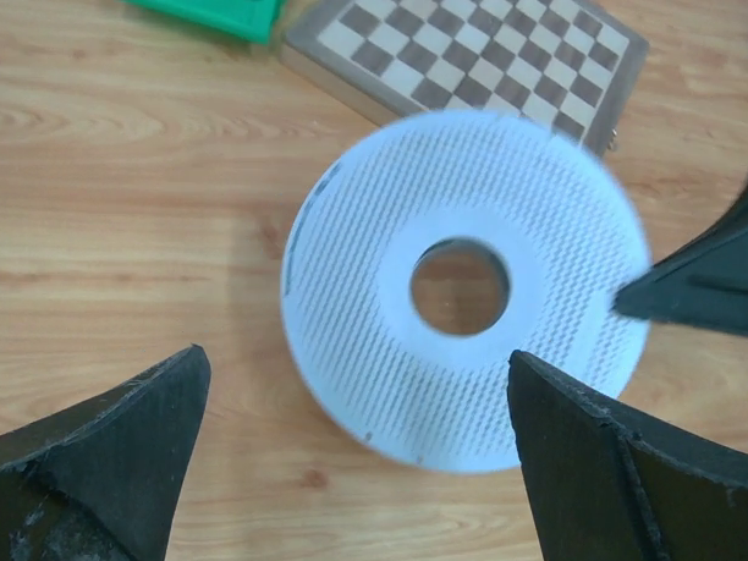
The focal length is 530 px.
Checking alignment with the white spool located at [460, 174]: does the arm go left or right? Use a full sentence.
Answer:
With respect to the fingers, the white spool located at [460, 174] is located on the right.
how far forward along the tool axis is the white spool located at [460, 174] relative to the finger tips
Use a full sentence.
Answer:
The axial distance from the jaws to the white spool located at [460, 174] is 0.157 m.
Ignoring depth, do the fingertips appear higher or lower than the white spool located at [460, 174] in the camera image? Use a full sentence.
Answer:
In the camera image, the fingertips appear lower than the white spool located at [460, 174].
